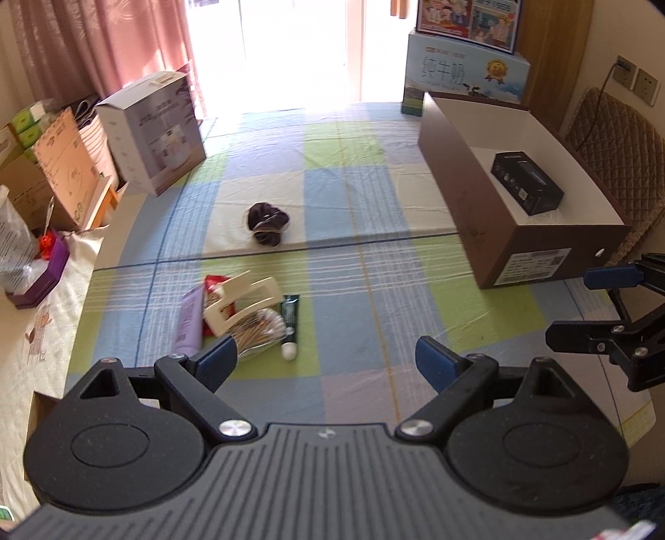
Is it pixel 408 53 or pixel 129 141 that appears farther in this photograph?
pixel 408 53

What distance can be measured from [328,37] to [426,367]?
5.726ft

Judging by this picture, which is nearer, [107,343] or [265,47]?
[107,343]

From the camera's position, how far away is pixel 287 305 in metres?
0.341

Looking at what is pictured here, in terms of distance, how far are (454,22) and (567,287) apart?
21.79 inches

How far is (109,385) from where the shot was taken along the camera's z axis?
0.250ft

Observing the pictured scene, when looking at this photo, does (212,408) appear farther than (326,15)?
No

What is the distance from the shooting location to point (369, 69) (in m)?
1.476

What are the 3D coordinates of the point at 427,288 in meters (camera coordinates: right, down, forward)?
(0.123, 0.029, 0.362)

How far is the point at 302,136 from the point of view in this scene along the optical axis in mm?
579

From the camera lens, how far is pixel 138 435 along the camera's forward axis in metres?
0.051

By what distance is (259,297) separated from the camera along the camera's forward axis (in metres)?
0.326

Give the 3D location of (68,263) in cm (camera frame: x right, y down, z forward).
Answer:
(-82.9, -0.3, 74.3)

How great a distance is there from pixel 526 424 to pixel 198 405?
79 millimetres

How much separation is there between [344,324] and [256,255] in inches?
5.88

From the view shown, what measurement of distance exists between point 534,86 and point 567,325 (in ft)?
2.988

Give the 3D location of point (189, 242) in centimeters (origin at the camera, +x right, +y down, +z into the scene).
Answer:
(-19.6, -3.2, 41.4)

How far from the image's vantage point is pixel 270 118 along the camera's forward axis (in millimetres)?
635

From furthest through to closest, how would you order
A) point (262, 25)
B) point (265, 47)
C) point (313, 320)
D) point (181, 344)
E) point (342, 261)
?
point (265, 47), point (262, 25), point (342, 261), point (313, 320), point (181, 344)

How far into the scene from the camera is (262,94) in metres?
1.531

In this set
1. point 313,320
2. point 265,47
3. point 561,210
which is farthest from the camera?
point 265,47

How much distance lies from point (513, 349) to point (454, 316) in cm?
8.4

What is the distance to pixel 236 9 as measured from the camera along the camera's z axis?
109.8 centimetres
